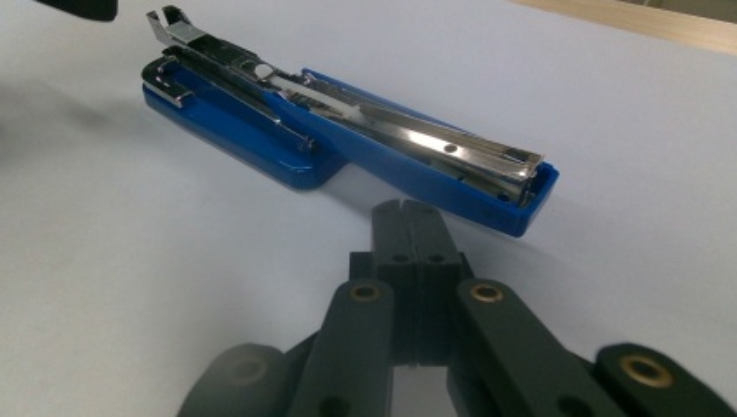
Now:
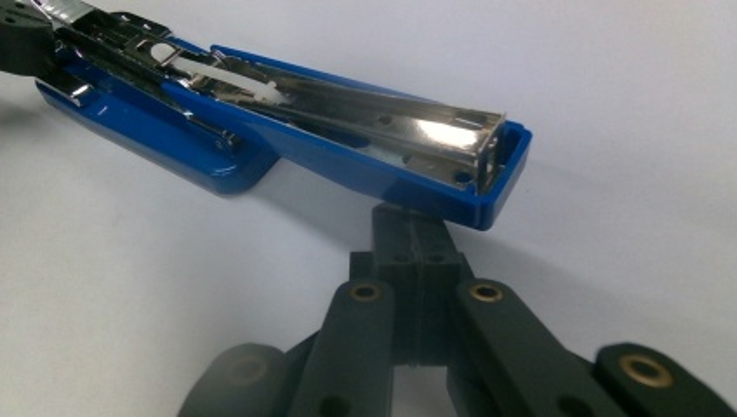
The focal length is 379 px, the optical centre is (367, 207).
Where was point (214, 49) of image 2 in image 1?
[306, 72]
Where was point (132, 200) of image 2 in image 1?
[218, 187]
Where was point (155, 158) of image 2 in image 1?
[239, 155]
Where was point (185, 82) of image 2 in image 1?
[284, 95]
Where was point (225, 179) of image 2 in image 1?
[300, 176]
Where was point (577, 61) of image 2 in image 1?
[598, 115]
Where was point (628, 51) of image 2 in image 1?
[641, 111]
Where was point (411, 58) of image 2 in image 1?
[456, 98]
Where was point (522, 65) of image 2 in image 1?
[551, 113]
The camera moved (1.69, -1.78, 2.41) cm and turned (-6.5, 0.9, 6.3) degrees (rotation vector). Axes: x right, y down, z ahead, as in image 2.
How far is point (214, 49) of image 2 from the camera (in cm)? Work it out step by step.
Match in image 1: (306, 72)
Lens distortion: small
Corrected for the turn = (306, 72) rotated by (6.5, -0.9, -6.3) degrees = (279, 29)
Parallax in x = 279 − 214 = 65 px
Pixels from centre = 279 − 367 = -88 px
Depth = (focal length × move right − pixels from centre × move ahead) ÷ parallax = (379 × 1.69 − (-88) × 2.41) ÷ 65 = (640.51 − (-212.08)) ÷ 65 = 852.59 ÷ 65 = 13.1 cm
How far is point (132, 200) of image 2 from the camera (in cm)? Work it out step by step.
Match in image 1: (218, 187)
Lens distortion: small
Corrected for the turn = (218, 187) rotated by (6.5, -0.9, -6.3) degrees = (206, 160)
Parallax in x = 206 − 132 = 74 px
Pixels from centre = 206 − 367 = -161 px
Depth = (focal length × move right − pixels from centre × move ahead) ÷ parallax = (379 × 1.69 − (-161) × 2.41) ÷ 74 = (640.51 − (-388.01)) ÷ 74 = 1028.52 ÷ 74 = 13.9 cm
